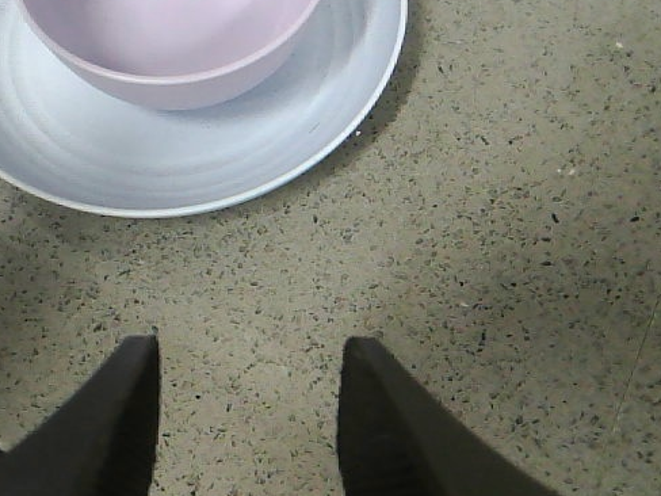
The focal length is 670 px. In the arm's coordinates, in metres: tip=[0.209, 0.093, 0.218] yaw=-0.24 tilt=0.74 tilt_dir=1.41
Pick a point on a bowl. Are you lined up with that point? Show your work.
Bowl: pixel (171, 10)
Spot straight below the gripper: (272, 435)
Error right in the picture ~ -0.051 m
Error up in the picture ~ 0.202 m
Picture right, in the arm's axes = (cos(yaw), sin(yaw)) = (cos(-0.24), sin(-0.24)) = (0.971, -0.238)
Picture up, in the arm's axes = (-sin(yaw), cos(yaw)) = (0.238, 0.971)
Move = error right * picture right + error up * picture up = -0.051 * (0.971, -0.238) + 0.202 * (0.238, 0.971) = (-0.001, 0.208) m
Goal = tip + move = (0.209, 0.093) + (-0.001, 0.208) = (0.208, 0.301) m
Length of the move = sqrt((-0.001)**2 + 0.208**2) = 0.208 m
Lined up (within 0.02 m)? 0.208 >= 0.02, so no
